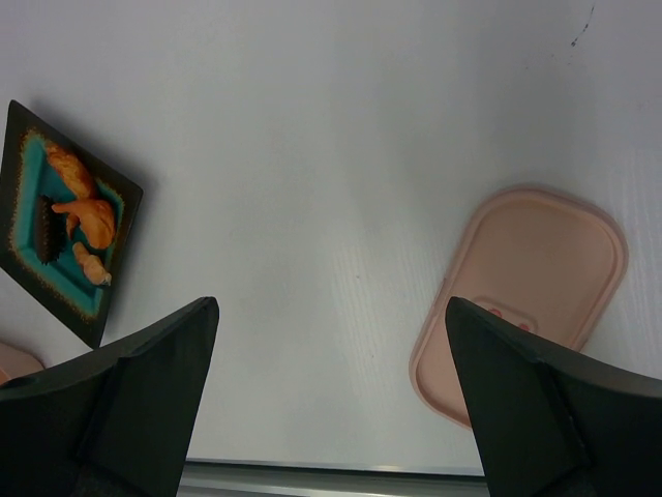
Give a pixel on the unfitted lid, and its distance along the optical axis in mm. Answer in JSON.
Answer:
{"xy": [522, 294], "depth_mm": 285}

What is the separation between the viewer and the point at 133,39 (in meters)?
0.382

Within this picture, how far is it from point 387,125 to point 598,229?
160 mm

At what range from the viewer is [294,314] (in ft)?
1.198

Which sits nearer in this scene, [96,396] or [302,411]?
[96,396]

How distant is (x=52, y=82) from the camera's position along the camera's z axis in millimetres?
434

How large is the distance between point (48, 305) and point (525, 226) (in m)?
0.516

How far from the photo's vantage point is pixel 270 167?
1.143 ft

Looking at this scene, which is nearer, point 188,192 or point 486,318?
point 486,318

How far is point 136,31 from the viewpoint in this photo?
1.244 feet

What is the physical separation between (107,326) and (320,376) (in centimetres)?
27.4

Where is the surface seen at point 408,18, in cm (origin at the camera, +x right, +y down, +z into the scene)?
(5.2, -16.7, 28.5)

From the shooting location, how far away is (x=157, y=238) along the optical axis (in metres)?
0.414

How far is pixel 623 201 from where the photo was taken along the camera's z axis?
0.254 meters

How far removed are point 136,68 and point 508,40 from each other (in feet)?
1.091

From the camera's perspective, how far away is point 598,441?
0.064m

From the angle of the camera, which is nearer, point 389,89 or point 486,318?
point 486,318

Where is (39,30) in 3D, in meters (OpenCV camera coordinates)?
(-0.316, -0.237, 0.428)
